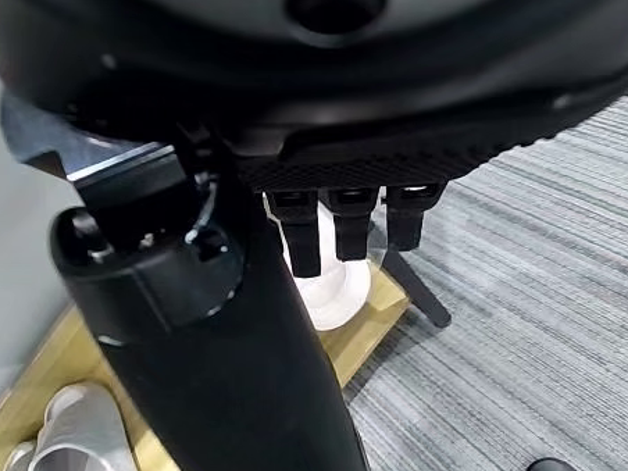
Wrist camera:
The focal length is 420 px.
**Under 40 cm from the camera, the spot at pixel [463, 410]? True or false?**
false

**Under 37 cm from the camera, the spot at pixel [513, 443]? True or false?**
false

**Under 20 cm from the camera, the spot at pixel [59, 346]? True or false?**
false

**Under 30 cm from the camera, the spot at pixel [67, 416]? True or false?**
false

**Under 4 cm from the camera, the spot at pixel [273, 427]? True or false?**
false

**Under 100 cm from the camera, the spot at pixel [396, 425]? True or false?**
true

